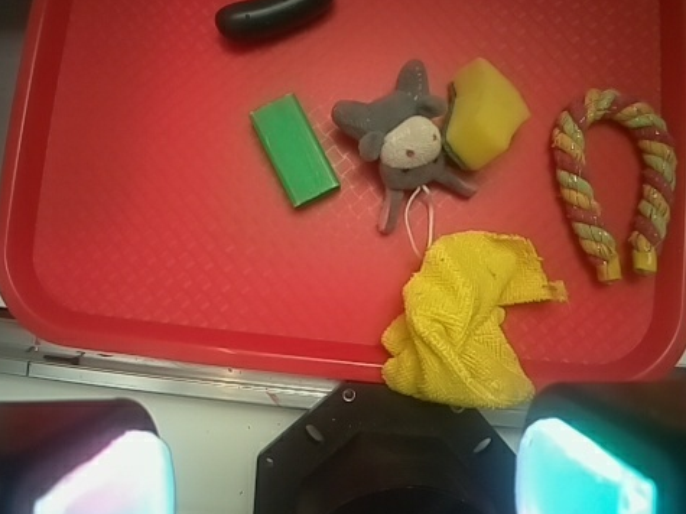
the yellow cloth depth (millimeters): 228
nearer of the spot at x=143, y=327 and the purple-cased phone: No purple-cased phone in view.
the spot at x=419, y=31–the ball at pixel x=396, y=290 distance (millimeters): No ball in view.
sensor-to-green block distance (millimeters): 268
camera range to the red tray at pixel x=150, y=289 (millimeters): 281
